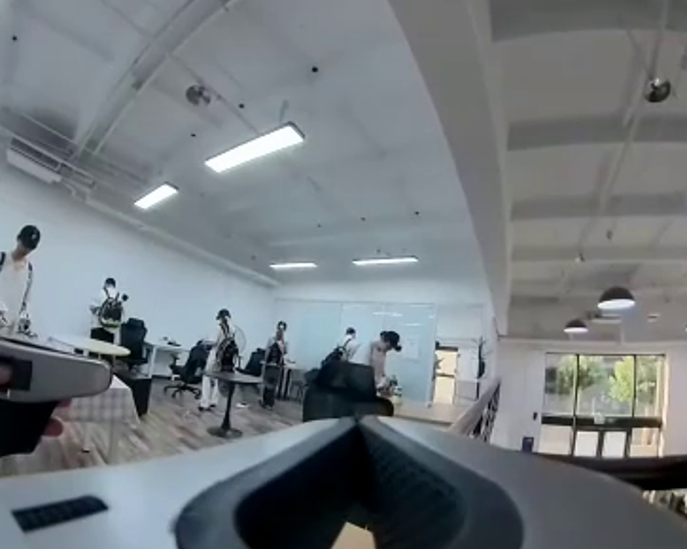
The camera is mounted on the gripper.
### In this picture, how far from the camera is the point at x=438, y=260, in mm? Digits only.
5456

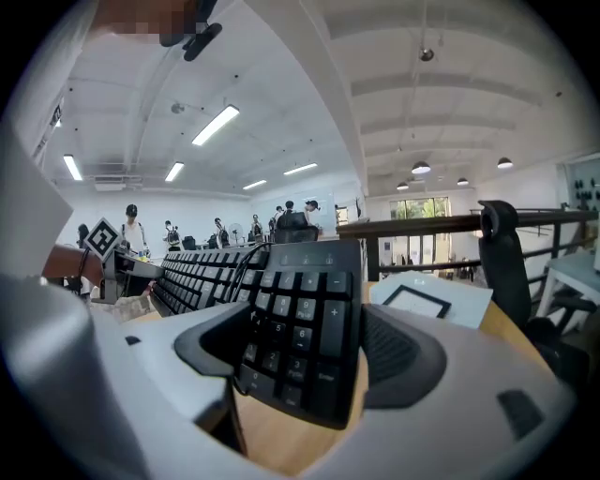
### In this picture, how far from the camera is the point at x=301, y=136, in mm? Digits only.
3659

